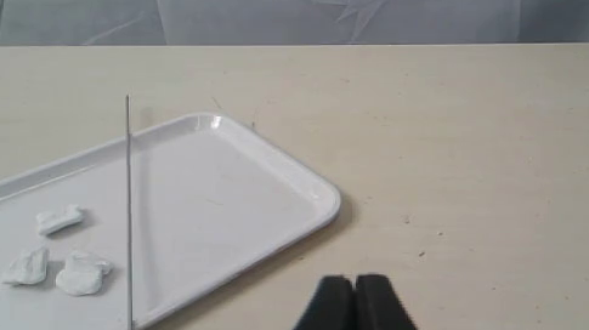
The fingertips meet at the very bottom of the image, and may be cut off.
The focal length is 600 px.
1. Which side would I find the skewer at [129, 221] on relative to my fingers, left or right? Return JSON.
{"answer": "left"}
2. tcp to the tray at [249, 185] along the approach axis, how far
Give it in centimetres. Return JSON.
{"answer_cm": 31.2}
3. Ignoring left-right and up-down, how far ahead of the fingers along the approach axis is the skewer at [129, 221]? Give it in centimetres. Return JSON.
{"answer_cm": 27.1}
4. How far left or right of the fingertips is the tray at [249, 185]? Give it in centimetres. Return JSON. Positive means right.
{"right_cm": -7.7}
